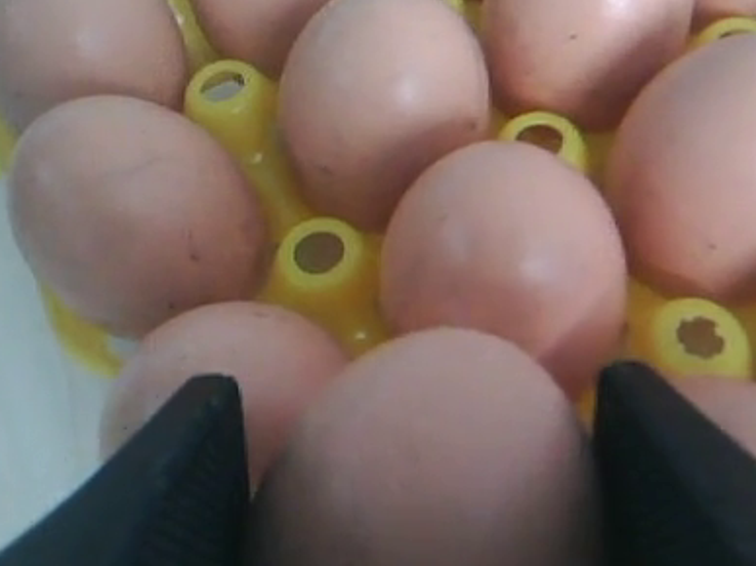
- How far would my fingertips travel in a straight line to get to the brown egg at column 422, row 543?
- 1.0 in
